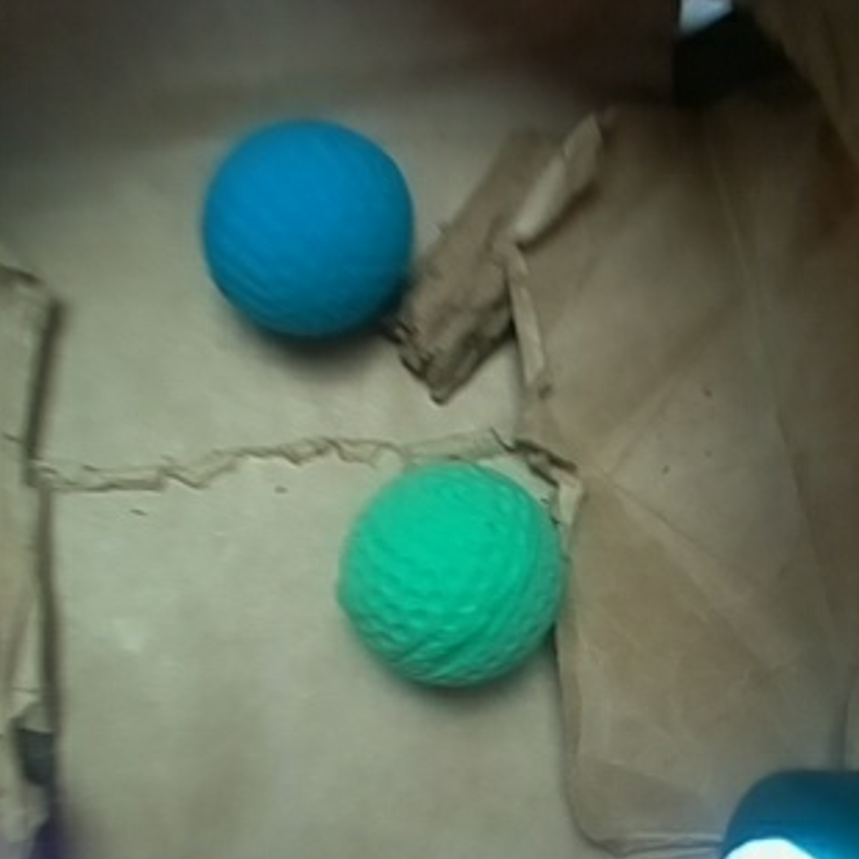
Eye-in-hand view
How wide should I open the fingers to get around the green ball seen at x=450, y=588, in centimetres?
~3.8 cm
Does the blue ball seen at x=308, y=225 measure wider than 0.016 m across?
Yes
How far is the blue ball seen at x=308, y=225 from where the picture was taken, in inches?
~6.3 in
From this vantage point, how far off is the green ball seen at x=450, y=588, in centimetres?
~15.3 cm
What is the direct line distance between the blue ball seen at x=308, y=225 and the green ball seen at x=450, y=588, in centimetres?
~6.8 cm
